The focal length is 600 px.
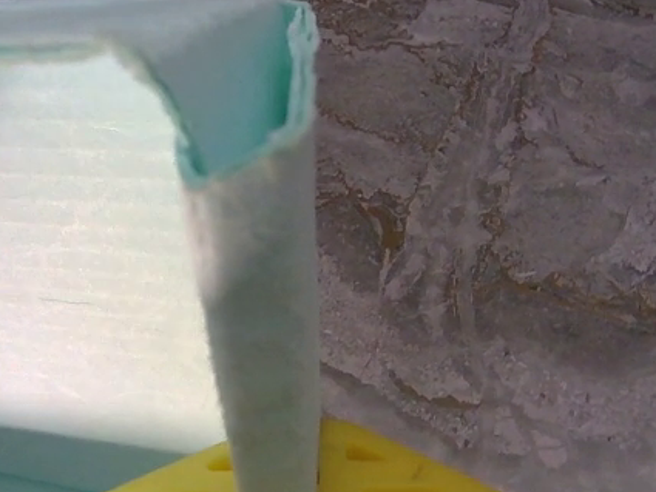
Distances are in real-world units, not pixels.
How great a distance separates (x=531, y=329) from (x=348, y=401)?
0.09m

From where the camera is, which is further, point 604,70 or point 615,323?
point 604,70

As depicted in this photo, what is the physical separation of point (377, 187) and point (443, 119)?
1.99 inches

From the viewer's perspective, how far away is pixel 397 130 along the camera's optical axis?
1.009 ft

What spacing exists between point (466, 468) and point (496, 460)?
1.3 cm

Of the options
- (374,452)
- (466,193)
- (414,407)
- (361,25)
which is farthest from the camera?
(361,25)

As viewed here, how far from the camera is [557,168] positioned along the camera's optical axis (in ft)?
0.98

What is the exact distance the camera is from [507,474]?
0.26m

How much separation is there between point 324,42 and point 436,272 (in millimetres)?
138

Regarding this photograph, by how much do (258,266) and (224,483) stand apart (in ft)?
0.14

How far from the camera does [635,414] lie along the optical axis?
26.4cm

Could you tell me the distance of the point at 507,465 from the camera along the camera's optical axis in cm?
25.8

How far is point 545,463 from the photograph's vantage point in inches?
10.18

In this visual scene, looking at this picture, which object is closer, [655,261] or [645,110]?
[655,261]

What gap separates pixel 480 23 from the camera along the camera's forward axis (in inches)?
12.85

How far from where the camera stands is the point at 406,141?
0.31m

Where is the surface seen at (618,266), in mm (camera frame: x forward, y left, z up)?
(284, -132, -9)

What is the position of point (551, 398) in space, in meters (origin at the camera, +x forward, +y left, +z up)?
(0.267, -0.095, -0.065)

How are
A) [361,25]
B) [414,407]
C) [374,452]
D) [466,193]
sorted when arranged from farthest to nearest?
[361,25], [466,193], [414,407], [374,452]

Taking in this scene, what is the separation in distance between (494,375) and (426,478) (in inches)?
8.11

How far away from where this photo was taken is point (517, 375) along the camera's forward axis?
0.885 feet

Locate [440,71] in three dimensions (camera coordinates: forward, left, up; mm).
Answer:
(318, -58, 91)

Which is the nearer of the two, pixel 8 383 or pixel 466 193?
pixel 8 383
